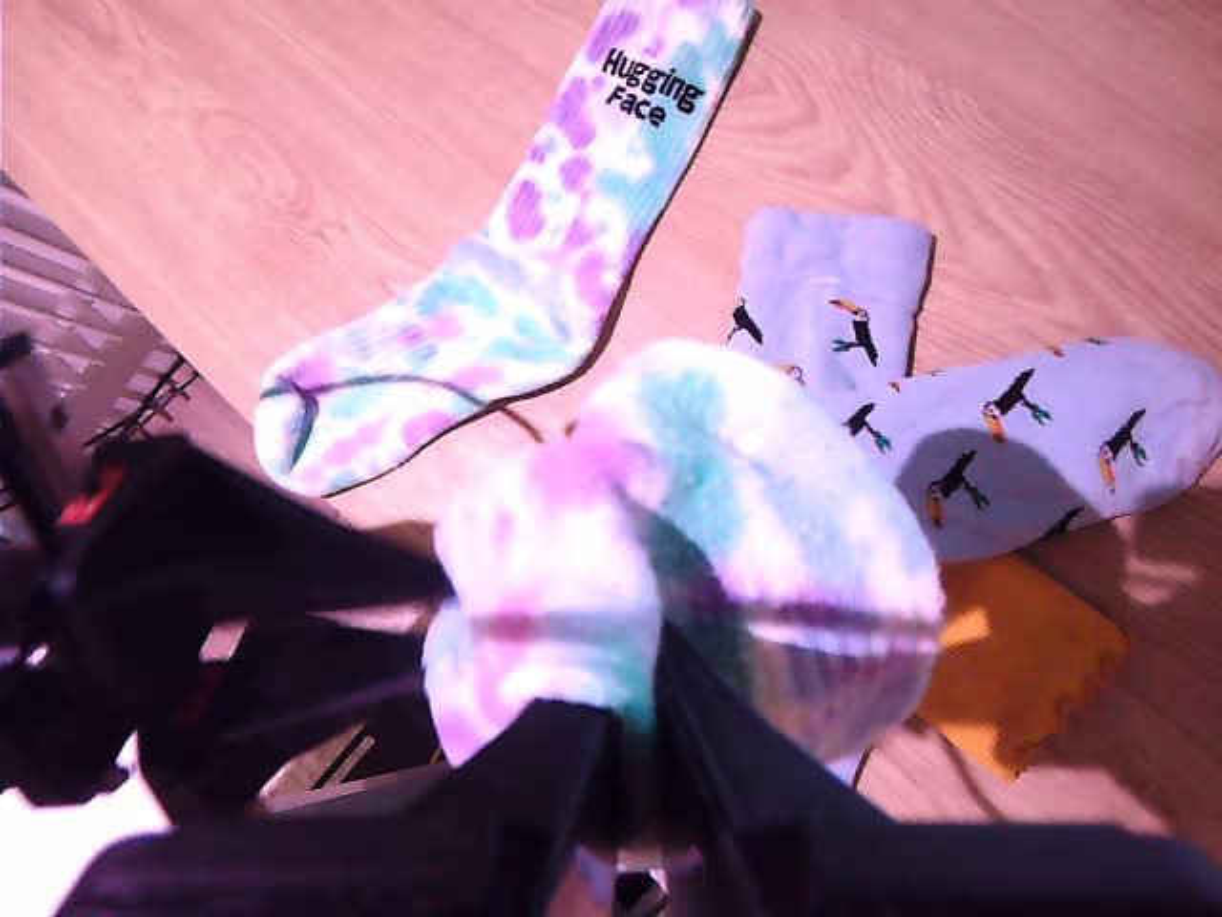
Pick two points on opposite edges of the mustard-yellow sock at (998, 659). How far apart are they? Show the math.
Physical size ≈ 7.3 cm
Edge pixels: (944, 734), (1056, 581)
Size in pixels = √((1056 − 944)² + (734 − 581)²) = 190 px
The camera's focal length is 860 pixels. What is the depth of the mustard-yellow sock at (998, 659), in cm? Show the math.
Depth = focal length × physical size ÷ size in pixels = 860 × 7.3 ÷ 190 = 33.0 cm
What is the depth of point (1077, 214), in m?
0.359
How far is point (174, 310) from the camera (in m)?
0.467
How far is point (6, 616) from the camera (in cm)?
20.3
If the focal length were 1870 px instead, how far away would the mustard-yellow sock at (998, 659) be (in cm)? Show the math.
Depth = focal length × physical size ÷ size in pixels = 1870 × 7.3 ÷ 190 = 71.8 cm
